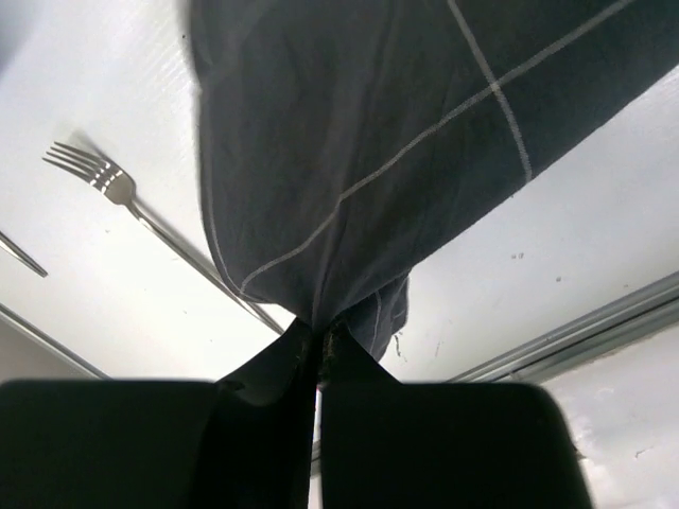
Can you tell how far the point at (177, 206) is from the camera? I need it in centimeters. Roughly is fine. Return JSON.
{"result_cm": 31}

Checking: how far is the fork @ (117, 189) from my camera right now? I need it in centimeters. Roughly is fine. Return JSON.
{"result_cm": 30}

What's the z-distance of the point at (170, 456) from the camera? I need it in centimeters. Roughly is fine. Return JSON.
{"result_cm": 3}

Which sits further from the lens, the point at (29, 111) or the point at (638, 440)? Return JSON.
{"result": "point at (638, 440)"}

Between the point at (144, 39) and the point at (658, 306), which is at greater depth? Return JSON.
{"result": "point at (658, 306)"}

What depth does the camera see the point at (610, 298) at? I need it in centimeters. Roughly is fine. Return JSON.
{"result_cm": 33}

